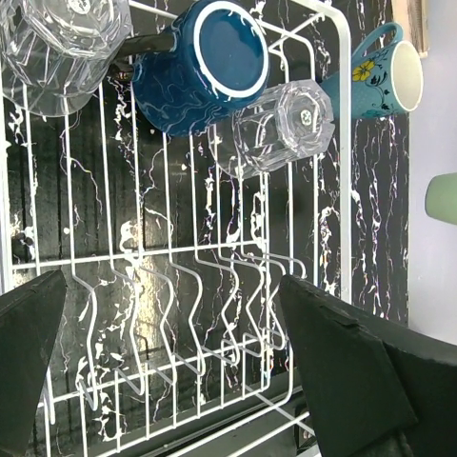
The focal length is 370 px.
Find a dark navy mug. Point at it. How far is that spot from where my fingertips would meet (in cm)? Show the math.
Where the fingertips would meet: at (173, 280), depth ≈ 14.9 cm
Dark navy mug: at (188, 86), depth ≈ 26.9 cm
Forward = object depth - fingertip depth = 26.9 - 14.9 = 12.0 cm
Right of the fingertips ≈ 1.0 cm
Down from the fingertips ≈ -12.5 cm
Distance = √(forward² + right² + down²) = √(12.0² + 1.0² + (-12.5)²) = 17.4 cm
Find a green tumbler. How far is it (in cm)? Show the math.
Position in the image: (453, 200)
Edges: (453, 173), (453, 223)
Size in pixels = 223 - 173 = 50 px
Real size ≈ 6.0 cm
Distance from the camera = focal length · real size / size in pixels = 370 · 6.0 / 50 = 44.4 cm
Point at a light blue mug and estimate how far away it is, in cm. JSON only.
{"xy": [387, 73], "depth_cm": 41.4}
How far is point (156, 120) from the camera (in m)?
0.329
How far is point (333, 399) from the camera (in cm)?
10.0
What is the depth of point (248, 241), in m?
0.433
